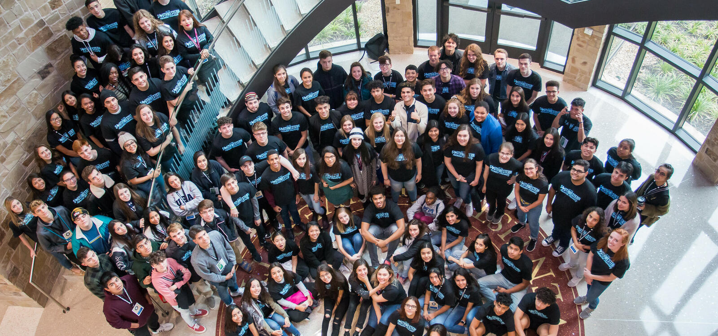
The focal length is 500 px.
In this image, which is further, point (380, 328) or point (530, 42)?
point (530, 42)

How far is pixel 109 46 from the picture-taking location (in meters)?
6.30

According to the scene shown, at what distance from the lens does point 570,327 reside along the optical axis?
18.2ft

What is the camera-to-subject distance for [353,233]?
623 cm

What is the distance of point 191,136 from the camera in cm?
651

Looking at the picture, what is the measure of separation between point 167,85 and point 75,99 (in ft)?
4.16

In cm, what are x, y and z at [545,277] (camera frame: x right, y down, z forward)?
(226, 134, 607)

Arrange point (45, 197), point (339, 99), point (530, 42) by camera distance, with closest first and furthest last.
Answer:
point (45, 197), point (339, 99), point (530, 42)

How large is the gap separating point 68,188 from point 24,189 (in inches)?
37.0

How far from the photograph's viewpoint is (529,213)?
614cm

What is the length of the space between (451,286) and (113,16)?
5366mm

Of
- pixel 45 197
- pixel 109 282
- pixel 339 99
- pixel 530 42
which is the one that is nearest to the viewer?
pixel 109 282

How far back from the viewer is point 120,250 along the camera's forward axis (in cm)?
550

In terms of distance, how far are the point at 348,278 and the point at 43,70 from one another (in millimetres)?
4712

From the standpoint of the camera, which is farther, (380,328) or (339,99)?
(339,99)

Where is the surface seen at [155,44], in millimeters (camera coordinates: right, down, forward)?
(-2579, -1569, 6309)

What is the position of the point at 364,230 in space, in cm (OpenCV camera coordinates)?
(7, 77, 610)

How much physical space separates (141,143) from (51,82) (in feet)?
5.92

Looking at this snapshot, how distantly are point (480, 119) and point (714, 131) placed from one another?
325 cm

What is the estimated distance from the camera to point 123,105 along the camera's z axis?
19.7ft

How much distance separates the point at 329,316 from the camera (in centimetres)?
575

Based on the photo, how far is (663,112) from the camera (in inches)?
311

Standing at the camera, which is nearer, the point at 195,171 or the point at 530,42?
the point at 195,171
